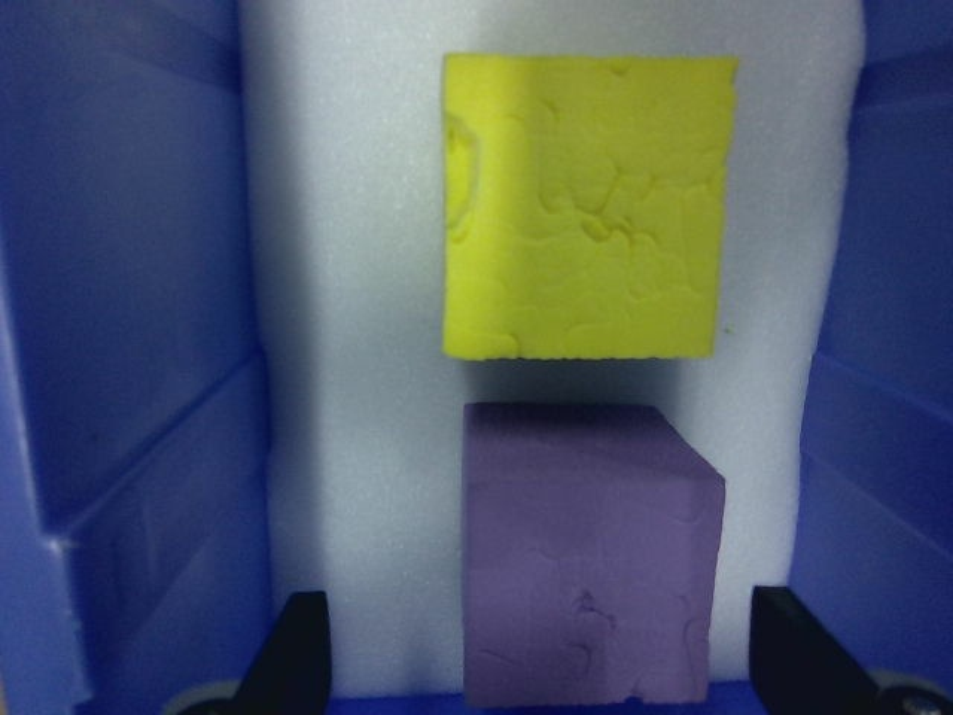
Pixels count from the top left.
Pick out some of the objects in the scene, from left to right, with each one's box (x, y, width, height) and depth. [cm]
- blue plastic bin: [0, 0, 953, 715], 13.2 cm
- yellow foam cube: [444, 54, 293, 305], 14.0 cm
- purple foam cube: [463, 404, 261, 304], 16.1 cm

